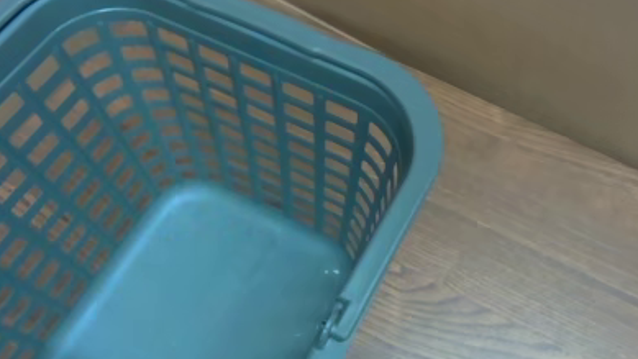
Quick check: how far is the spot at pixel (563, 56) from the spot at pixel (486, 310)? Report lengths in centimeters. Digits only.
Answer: 29.4
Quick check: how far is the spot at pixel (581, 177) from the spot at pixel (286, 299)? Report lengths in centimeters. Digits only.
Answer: 38.1
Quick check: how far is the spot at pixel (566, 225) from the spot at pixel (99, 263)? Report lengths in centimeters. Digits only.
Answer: 50.7
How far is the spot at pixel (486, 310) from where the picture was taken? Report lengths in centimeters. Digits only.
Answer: 54.3
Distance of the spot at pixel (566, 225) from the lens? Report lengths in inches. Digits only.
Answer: 23.1
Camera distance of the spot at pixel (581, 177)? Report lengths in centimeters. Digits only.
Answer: 61.7
